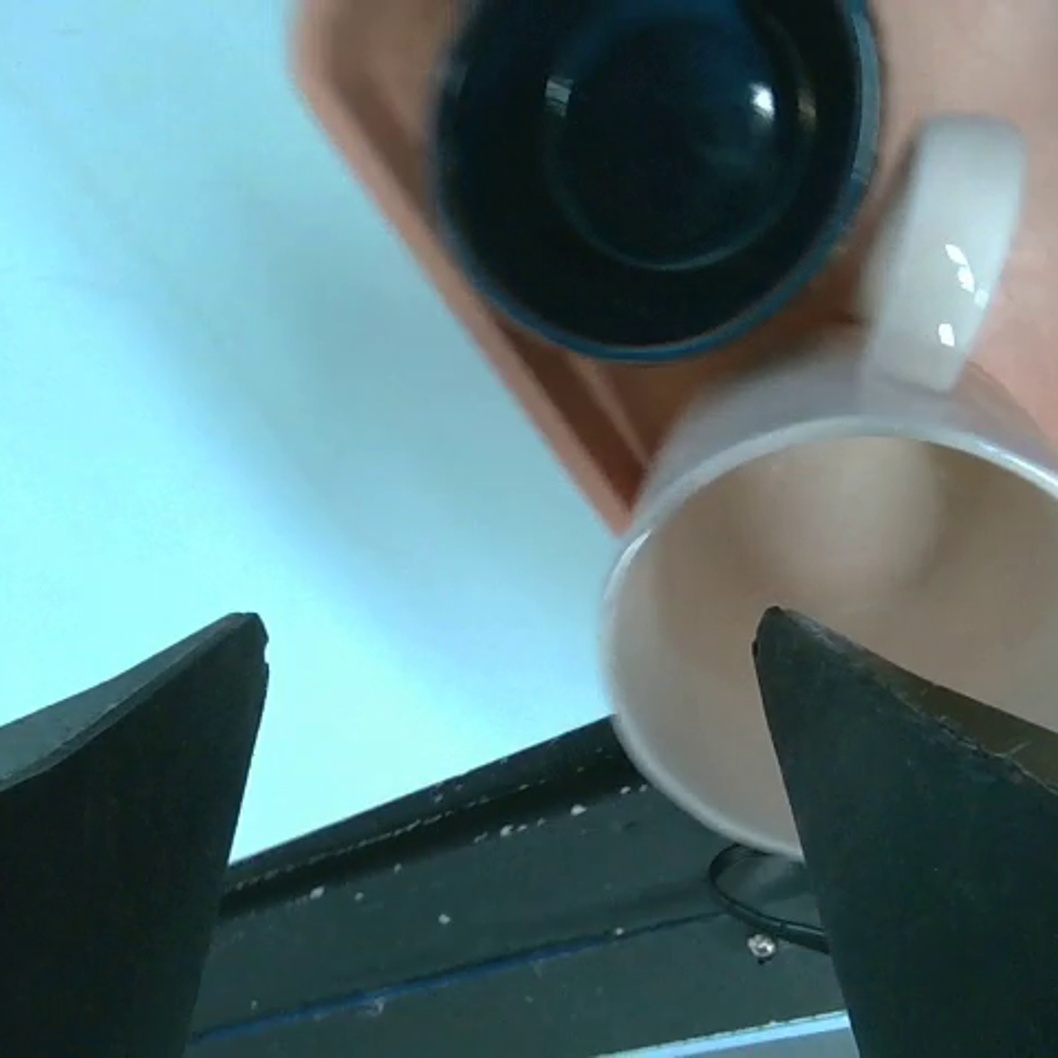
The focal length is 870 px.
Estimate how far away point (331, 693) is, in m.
0.32
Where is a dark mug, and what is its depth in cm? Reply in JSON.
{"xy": [653, 157], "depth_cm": 19.4}
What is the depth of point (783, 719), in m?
0.14
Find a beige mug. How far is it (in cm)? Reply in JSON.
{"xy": [882, 596], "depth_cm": 23.6}
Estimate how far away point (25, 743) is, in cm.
9.0
